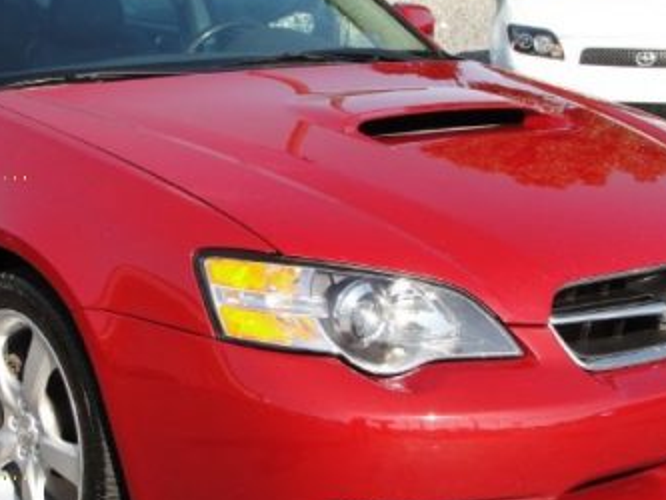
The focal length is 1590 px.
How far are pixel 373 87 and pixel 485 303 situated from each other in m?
1.16

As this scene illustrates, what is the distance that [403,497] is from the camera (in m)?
2.95

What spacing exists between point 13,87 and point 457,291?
4.52 feet

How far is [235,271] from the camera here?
3.04m

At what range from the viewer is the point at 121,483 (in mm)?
3268

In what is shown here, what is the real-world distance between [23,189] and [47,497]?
71 centimetres

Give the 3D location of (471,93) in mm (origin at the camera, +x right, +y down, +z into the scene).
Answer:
(354, -404, 4122)

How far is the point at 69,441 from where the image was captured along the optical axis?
3468mm

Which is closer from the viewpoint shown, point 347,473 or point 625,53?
point 347,473

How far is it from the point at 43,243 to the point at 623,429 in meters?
1.24

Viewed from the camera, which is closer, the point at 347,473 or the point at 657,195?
the point at 347,473

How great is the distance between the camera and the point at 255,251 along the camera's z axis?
305 cm

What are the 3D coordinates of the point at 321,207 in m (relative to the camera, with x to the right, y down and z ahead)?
(-0.02, -0.09, 3.18)

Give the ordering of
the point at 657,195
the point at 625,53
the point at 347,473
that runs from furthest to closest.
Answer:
the point at 625,53, the point at 657,195, the point at 347,473

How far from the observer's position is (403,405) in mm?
2913

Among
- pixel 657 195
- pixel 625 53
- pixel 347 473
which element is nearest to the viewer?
pixel 347 473

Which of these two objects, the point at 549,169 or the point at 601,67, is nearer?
the point at 549,169

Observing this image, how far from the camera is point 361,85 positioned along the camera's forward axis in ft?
13.4

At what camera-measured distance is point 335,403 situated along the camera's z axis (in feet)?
9.52

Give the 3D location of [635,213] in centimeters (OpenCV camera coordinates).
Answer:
(64, -8, 340)

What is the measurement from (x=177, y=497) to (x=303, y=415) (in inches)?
14.9

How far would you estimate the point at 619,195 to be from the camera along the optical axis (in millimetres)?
3472

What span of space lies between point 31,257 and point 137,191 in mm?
296
